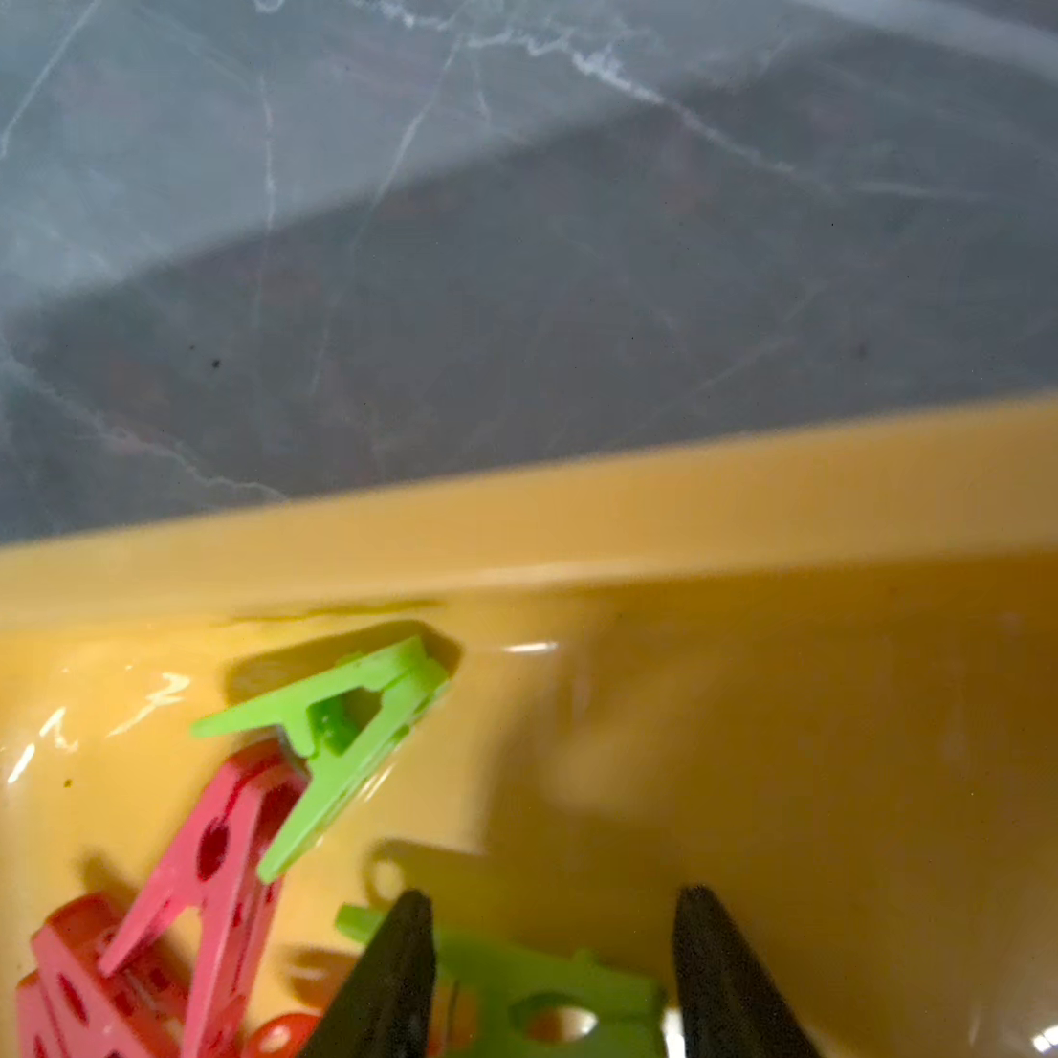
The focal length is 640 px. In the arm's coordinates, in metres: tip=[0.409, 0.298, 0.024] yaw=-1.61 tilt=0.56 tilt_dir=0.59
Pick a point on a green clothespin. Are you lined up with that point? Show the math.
Green clothespin: at (543, 1025)
Where the gripper would land: (551, 900)
Offset right in the image ~ 0.000 m
Offset up in the image ~ -0.018 m
Image right, in the arm's axes = (cos(yaw), sin(yaw)) = (cos(-1.61), sin(-1.61)) = (-0.039, -0.999)
Image up, in the arm's axes = (-sin(yaw), cos(yaw)) = (0.999, -0.039)
Move = offset right * image right + offset up * image up = 0.000 * (-0.039, -0.999) + (-0.018) * (0.999, -0.039) = (-0.018, 0.001) m
New position = tip + move = (0.409, 0.298) + (-0.018, 0.001) = (0.391, 0.299) m
Length of the move = sqrt((-0.018)**2 + 0.001**2) = 0.018 m
Lined up (within 0.02 m)? 0.018 < 0.02, so yes
